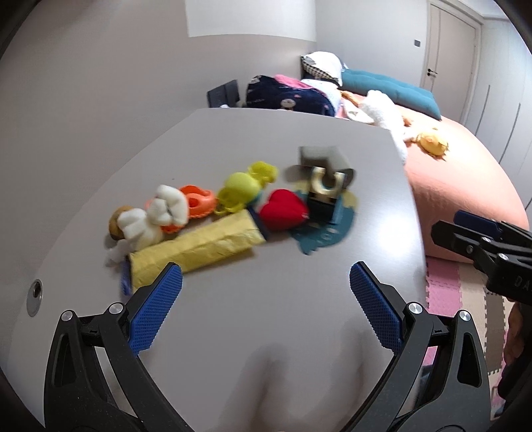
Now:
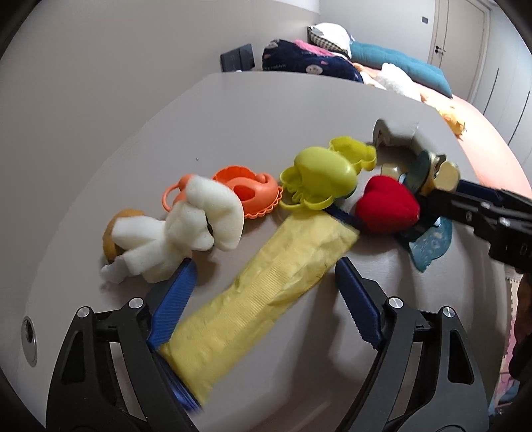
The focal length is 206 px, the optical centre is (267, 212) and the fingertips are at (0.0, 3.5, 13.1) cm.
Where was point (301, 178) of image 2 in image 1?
[227, 192]
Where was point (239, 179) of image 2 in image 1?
[192, 194]
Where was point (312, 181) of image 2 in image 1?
[232, 194]
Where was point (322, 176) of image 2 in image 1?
[235, 190]
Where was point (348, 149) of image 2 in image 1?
[262, 170]
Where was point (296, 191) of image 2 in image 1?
[226, 203]
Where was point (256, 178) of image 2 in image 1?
[202, 193]
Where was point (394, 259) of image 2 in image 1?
[284, 244]
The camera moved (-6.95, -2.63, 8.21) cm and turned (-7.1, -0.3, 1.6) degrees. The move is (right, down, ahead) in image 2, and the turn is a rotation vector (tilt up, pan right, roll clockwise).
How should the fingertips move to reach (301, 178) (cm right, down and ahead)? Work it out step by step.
In image 1: (227, 192)
Lens distortion: small
Corrected for the turn = (227, 192) rotated by (7.1, 0.3, -1.6) degrees = (226, 167)
Parallax in x = 226 - 301 = -75 px
Pixels from centre = 226 - 267 = -41 px
Depth = (focal length * move right - pixels from centre * move ahead) / parallax = (206 * (-6.95) - (-41) * 8.21) / (-75) = (-1431.7 - (-336.61)) / (-75) = -1095.09 / (-75) = 14.6 cm
Right of the camera = (x - centre x) * depth / focal length = (301 - 267) * 14.6 / 206 = 2.4 cm
Down from the camera = (y - centre y) * depth / focal length = (178 - 212) * 14.6 / 206 = -2.4 cm
From the fingertips = (right, down, depth) - fingertips = (2.4, -2.4, 14.6) - (0.0, 3.5, 13.1) = (2.4, -5.9, 1.5) cm
Between the fingers? no
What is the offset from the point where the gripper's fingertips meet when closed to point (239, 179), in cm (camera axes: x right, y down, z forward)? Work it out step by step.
In image 1: (192, 194)
Lens distortion: too large to triangulate
Estimated depth ~ 13.6 cm
Right of the camera = (x - centre x) * depth / focal length = (239 - 267) * 13.6 / 206 = -1.8 cm
Down from the camera = (y - centre y) * depth / focal length = (179 - 212) * 13.6 / 206 = -2.2 cm
From the fingertips = (right, down, depth) - fingertips = (-1.8, -2.2, 13.6) - (0.0, 3.5, 13.1) = (-1.8, -5.7, 0.5) cm
Between the fingers? no
